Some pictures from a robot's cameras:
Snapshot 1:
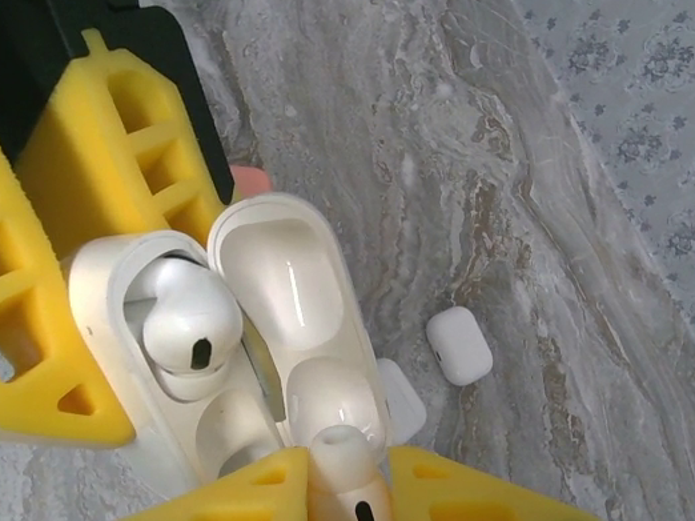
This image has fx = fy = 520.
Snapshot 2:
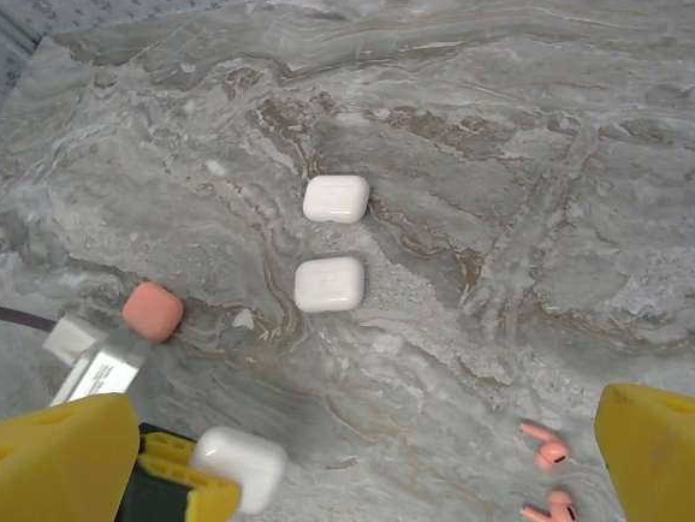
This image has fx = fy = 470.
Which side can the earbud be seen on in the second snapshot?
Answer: right
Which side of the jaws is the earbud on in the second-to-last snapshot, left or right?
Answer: left
